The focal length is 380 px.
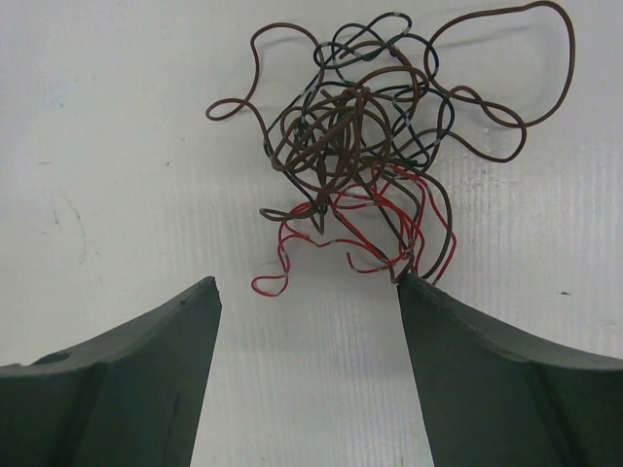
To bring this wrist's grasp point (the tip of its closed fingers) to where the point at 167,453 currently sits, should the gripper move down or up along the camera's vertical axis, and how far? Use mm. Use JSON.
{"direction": "down", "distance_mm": 37}

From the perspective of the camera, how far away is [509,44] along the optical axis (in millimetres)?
168

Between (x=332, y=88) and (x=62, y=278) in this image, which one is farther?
(x=62, y=278)

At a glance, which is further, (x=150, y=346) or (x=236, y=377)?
(x=236, y=377)

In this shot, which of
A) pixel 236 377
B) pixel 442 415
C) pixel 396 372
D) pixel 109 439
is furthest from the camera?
pixel 236 377

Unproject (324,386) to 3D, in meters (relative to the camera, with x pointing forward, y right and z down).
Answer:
(0.206, 0.007, 0.081)

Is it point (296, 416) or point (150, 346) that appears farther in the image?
point (296, 416)

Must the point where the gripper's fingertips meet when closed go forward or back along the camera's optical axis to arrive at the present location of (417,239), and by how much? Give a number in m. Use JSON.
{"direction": "forward", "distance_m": 0.037}

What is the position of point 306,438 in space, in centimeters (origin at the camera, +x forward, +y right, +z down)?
(21.2, -0.4, 11.2)

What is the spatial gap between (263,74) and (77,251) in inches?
6.15

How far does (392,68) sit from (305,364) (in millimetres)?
157

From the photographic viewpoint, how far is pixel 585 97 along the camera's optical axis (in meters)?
0.16

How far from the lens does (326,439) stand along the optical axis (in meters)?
0.21

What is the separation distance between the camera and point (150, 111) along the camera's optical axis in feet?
0.69

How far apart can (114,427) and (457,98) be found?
177 mm

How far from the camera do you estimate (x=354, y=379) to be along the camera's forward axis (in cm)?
20.2

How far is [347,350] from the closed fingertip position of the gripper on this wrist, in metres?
0.07

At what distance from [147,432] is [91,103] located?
7.99 inches

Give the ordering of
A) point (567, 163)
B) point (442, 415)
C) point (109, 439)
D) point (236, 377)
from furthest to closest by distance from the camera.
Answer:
point (236, 377) → point (567, 163) → point (442, 415) → point (109, 439)

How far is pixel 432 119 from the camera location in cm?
17.8

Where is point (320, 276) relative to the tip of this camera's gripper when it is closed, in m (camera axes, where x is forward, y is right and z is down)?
(0.050, 0.006, 0.002)

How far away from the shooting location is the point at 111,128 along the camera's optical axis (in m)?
0.22

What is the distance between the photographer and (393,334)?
0.637 feet

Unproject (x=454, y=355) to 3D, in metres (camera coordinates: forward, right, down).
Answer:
(0.093, 0.035, 0.029)

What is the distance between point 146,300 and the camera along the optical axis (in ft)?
0.74

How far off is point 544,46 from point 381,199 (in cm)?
9.7

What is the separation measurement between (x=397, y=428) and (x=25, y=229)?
10.03 inches
